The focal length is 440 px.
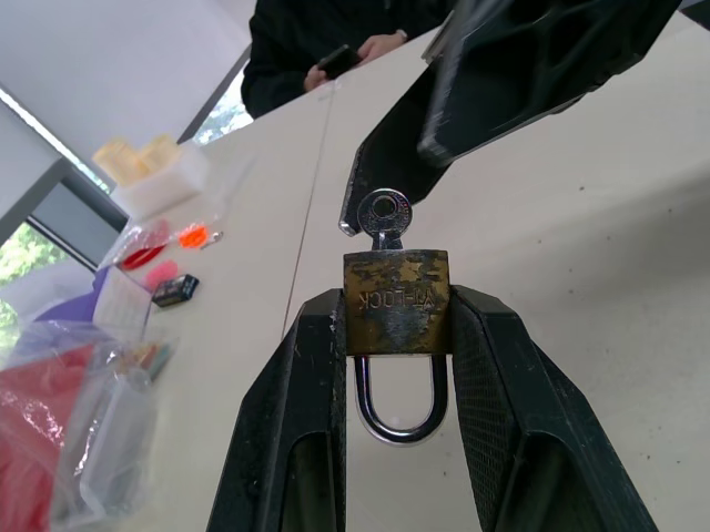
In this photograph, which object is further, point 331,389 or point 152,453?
point 152,453

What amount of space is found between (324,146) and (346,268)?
1.496 ft

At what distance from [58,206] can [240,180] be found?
1.669 feet

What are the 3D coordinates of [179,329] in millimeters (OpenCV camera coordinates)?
(-161, 56, 399)

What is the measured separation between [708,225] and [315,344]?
25.2 centimetres

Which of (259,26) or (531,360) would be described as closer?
(531,360)

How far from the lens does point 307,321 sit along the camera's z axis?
0.077 metres

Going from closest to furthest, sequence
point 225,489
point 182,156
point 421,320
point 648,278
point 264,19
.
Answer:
point 225,489 < point 421,320 < point 648,278 < point 182,156 < point 264,19

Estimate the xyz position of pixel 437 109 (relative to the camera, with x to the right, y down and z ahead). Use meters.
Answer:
(0.016, -0.031, 0.083)

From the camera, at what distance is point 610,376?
20.3cm

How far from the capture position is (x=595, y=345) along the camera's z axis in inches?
8.47

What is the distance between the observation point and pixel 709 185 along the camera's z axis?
0.245 meters

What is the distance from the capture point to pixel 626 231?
0.250 meters

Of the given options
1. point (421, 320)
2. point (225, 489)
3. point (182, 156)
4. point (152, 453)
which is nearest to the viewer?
point (225, 489)

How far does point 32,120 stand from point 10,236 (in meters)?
0.253

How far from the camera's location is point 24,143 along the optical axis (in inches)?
31.73

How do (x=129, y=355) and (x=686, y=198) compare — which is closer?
(x=686, y=198)

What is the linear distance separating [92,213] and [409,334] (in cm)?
98.8

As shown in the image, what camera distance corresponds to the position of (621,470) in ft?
0.183

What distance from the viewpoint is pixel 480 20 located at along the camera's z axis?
0.074 m

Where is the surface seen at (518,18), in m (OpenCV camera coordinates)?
(0.028, -0.043, 0.074)

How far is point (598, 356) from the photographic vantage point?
0.211 meters

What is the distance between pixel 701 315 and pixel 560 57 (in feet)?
0.605
